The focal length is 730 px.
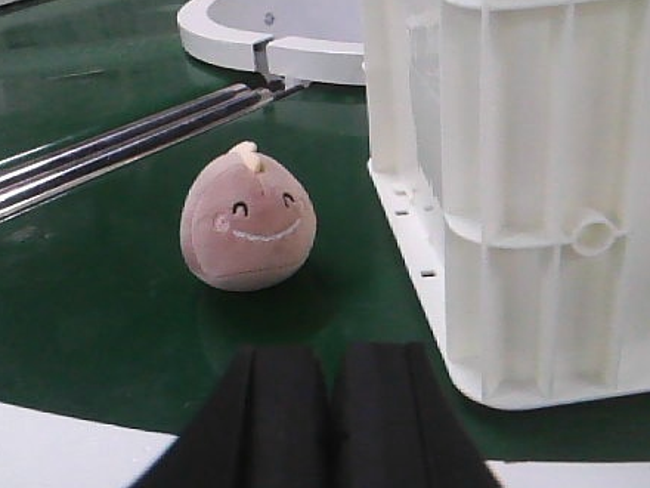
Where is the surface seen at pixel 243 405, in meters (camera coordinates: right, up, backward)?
(-0.010, -0.021, -0.094)

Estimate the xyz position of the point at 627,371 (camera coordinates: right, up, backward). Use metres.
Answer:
(0.134, -0.056, -0.327)

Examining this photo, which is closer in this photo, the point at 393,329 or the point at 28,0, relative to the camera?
the point at 393,329

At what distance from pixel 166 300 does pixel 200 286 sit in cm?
2.2

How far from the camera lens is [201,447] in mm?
86

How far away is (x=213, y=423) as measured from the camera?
0.298 feet

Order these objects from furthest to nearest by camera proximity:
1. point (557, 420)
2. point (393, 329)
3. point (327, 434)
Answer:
point (393, 329)
point (557, 420)
point (327, 434)

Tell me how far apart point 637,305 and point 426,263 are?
0.422 ft

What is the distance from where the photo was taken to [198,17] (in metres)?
0.90

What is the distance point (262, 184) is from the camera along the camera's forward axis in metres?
0.39

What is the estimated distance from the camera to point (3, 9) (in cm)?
134.4

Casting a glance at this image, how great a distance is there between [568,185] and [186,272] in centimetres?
24.8

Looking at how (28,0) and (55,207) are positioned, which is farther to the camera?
(28,0)

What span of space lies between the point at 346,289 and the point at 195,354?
9.3cm

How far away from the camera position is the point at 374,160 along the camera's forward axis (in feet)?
1.69

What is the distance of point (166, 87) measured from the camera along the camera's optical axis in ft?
2.60

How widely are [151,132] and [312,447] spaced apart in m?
0.62

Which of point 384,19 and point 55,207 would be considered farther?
point 55,207

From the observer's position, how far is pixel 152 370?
36.9 cm

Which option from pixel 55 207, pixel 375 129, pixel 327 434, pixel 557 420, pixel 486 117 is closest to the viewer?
pixel 327 434

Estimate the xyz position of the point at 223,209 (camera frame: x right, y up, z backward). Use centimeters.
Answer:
(-5.4, 1.8, -38.8)

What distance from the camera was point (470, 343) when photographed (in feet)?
1.07

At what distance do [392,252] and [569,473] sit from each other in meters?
0.19
